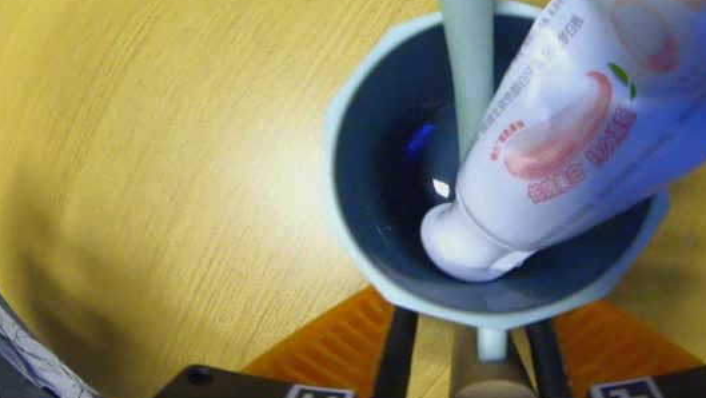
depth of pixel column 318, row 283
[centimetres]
Approx. 18.0 centimetres

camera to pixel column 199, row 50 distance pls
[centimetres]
Approx. 18.7 centimetres

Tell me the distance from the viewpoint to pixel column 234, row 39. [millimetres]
Approx. 182 millimetres

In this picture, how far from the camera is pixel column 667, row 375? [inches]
Approx. 2.6 inches

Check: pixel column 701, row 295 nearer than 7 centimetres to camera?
No

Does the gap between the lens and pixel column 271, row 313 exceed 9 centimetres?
Yes

